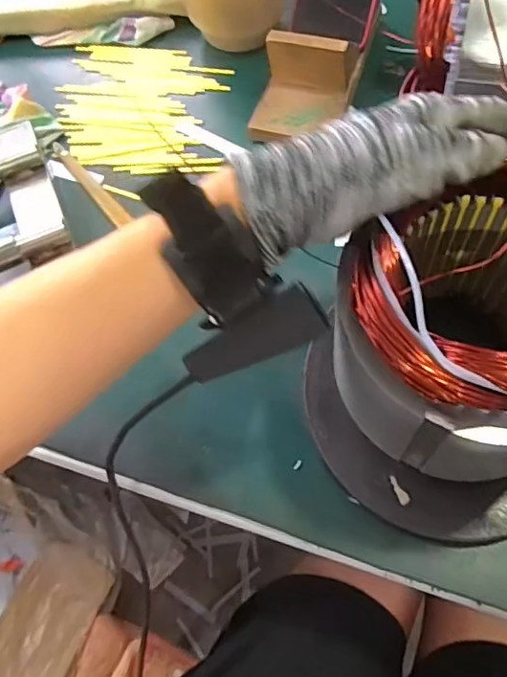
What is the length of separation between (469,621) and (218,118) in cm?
53.9

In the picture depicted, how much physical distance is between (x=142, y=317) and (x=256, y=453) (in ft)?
0.623

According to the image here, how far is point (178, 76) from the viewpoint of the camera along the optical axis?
0.563 m

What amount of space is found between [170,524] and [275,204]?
92.6cm

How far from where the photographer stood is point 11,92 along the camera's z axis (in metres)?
0.553

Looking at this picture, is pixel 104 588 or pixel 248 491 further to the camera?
pixel 104 588

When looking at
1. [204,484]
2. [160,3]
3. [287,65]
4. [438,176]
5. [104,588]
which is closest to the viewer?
[438,176]

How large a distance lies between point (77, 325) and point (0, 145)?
362mm

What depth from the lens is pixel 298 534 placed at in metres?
0.392

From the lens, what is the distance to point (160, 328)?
0.843 ft

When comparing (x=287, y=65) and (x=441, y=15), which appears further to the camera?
(x=287, y=65)

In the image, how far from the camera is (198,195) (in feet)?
0.786

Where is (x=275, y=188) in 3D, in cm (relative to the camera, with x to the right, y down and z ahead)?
(0.9, -6.5, 23.7)

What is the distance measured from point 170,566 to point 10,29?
2.858 feet

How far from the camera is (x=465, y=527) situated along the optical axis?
0.367 metres

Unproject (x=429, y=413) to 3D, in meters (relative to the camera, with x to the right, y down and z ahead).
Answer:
(0.082, 0.034, 0.264)

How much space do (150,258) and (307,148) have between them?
83 mm

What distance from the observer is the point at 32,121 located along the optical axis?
0.537 metres

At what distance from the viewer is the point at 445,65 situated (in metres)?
0.405

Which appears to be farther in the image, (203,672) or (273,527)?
(203,672)

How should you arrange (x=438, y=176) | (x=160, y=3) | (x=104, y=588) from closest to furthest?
(x=438, y=176), (x=160, y=3), (x=104, y=588)

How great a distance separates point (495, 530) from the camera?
0.362 metres

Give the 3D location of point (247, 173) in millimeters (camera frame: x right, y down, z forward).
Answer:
(-2, -70, 235)
